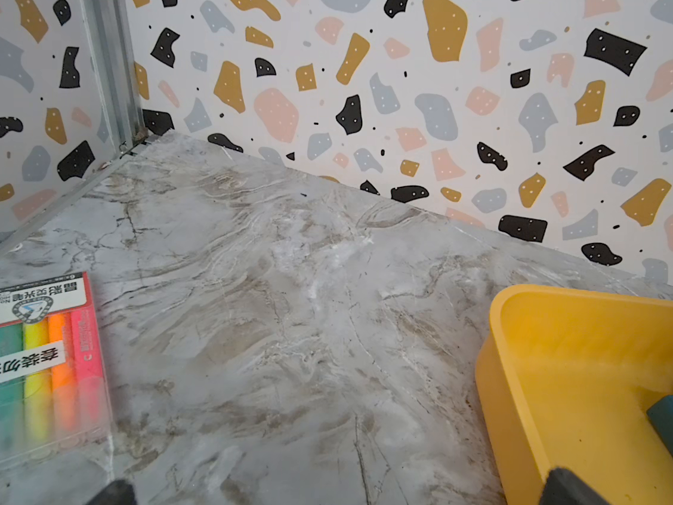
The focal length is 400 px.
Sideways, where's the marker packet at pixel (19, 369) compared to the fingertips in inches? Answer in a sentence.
Measured sideways from the fingers, the position of the marker packet at pixel (19, 369) is 7.9 inches to the left.

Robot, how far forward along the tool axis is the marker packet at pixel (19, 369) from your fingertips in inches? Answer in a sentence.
Projected onto the approach axis, the distance from the fingertips to the marker packet at pixel (19, 369) comes to 5.6 inches.

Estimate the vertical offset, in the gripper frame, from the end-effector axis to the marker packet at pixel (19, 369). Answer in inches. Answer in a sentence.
The gripper's vertical error to the marker packet at pixel (19, 369), expressed in its own frame, is 3.2 inches down.

